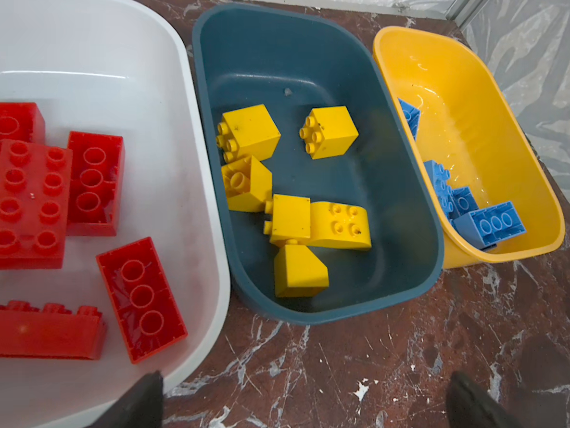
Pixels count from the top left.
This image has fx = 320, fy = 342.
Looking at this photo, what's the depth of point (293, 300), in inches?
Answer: 9.8 in.
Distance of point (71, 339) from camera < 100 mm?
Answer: Nope.
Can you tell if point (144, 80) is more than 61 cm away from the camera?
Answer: Nope.
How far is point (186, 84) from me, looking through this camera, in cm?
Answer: 21.9 cm.
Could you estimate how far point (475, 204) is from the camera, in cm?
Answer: 32.8 cm.
